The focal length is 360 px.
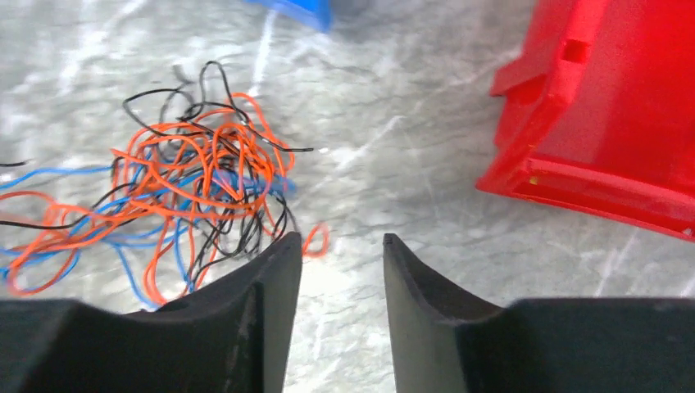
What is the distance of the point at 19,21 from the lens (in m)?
0.21

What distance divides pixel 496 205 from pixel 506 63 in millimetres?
79

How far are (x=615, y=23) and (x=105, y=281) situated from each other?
33.6cm

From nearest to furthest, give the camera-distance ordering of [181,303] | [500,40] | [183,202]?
[181,303]
[500,40]
[183,202]

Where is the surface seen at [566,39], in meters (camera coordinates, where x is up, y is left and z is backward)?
(0.052, -0.071, -0.117)

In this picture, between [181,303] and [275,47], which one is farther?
[275,47]

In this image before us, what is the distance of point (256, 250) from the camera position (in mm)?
219

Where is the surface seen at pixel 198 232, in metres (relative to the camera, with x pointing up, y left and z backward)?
(-0.023, 0.096, -0.219)

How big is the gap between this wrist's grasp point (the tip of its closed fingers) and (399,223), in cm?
7.0

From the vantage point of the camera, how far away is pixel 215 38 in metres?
0.20

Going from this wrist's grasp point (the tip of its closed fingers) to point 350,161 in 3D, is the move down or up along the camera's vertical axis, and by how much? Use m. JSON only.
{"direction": "up", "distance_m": 0.038}

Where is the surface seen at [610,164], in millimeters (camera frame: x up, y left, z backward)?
(17, -144, -197)

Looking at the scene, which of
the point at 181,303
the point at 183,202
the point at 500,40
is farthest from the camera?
the point at 183,202

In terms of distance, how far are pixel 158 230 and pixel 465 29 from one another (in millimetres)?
216

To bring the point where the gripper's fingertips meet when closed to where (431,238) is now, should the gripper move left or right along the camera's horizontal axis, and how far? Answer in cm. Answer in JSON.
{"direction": "right", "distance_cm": 5.2}

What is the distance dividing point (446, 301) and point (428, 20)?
0.17 meters

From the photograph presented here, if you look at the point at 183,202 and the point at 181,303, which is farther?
the point at 183,202

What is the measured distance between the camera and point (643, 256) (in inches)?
8.06

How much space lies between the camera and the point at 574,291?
21.0 centimetres

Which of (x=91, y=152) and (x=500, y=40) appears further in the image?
(x=91, y=152)

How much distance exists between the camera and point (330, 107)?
0.666 ft

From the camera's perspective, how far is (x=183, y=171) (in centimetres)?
20.9

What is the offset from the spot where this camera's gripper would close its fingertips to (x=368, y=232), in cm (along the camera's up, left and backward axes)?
(-0.4, -1.4, -6.3)

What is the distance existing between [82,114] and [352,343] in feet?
0.71

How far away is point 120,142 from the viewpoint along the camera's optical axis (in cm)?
21.4

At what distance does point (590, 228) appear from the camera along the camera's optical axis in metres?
0.20

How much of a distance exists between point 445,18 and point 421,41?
0.056 feet
